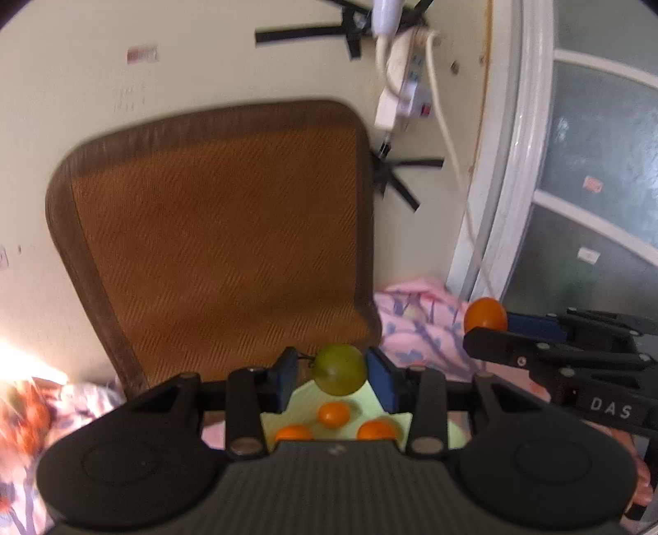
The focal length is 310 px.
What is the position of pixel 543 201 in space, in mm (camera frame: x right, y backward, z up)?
(361, -431, 142)

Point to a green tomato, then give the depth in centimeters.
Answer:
(339, 369), 14.2 centimeters

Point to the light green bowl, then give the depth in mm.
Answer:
[394,422], 301 mm

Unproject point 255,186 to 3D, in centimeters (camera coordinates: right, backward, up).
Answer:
(-8.4, -30.2, 10.0)

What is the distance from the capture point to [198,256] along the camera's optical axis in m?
0.303

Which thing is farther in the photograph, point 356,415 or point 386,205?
point 386,205

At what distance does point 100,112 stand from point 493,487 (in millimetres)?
347

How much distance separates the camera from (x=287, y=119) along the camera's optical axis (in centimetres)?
28.6

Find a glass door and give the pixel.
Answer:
(592, 205)

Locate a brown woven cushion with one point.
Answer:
(217, 243)

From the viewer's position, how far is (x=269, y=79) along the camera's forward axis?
0.266 m

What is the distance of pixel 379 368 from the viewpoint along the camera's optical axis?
13.0 centimetres

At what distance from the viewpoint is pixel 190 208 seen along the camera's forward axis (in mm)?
275

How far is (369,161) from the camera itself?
1.215ft

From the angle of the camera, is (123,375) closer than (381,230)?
Yes

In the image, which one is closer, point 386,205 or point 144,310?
point 144,310

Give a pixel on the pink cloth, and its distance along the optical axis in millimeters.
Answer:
[415, 329], 465 millimeters

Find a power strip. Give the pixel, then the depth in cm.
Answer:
(405, 93), 29.0 cm

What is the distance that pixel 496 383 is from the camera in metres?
0.086

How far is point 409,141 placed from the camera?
0.409 m

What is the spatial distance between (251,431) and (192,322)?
1.000 feet

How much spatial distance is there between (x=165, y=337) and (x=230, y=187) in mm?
191

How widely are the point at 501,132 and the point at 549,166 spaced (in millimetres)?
109
